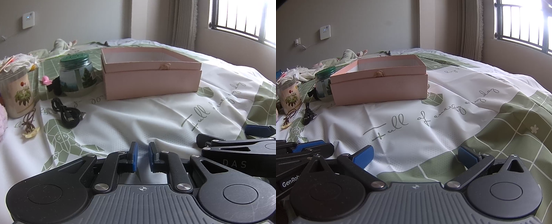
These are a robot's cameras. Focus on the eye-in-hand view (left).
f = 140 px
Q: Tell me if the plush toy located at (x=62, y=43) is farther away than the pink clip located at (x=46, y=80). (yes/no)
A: yes
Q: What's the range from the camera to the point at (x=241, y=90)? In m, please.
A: around 0.276 m
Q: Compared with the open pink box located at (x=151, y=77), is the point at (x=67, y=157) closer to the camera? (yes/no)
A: yes
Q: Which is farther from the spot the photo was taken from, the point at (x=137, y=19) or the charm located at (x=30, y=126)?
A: the point at (x=137, y=19)
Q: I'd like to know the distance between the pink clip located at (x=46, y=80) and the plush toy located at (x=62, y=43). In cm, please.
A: around 60.5 cm
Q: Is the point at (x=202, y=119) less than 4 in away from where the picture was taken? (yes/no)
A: no
